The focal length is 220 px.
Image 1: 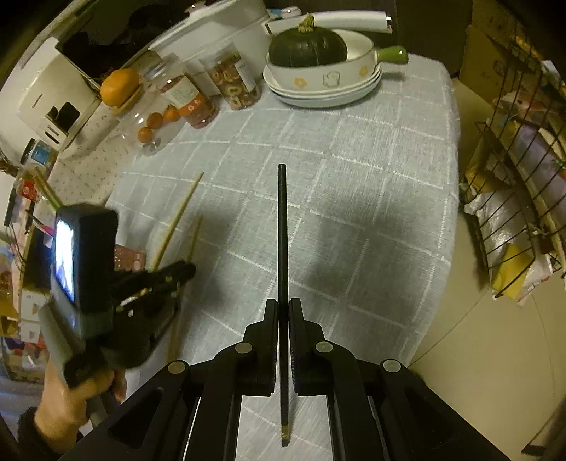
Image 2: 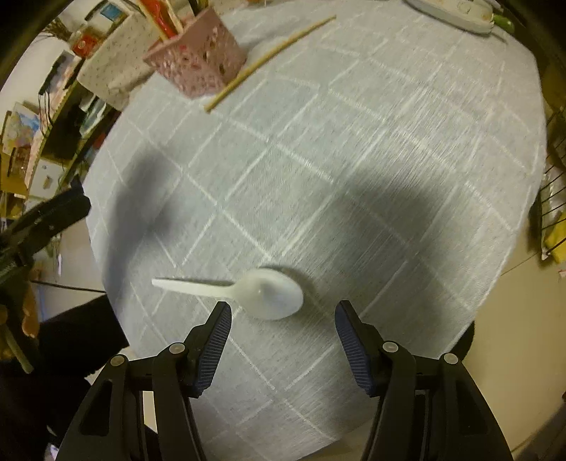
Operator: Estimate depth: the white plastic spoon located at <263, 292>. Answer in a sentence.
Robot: I'd say 15.4cm.
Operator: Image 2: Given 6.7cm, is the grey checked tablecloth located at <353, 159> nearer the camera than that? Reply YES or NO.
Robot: NO.
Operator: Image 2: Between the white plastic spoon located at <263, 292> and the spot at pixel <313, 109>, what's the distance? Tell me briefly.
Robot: Approximately 15.6cm.
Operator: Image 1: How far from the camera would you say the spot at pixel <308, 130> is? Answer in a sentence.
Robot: I'd estimate 24.3cm.
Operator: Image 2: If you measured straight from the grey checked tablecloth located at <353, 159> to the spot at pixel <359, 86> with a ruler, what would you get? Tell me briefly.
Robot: approx 8.3cm
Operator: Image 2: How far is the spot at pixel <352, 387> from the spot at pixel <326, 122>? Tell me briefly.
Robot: roughly 20.4cm
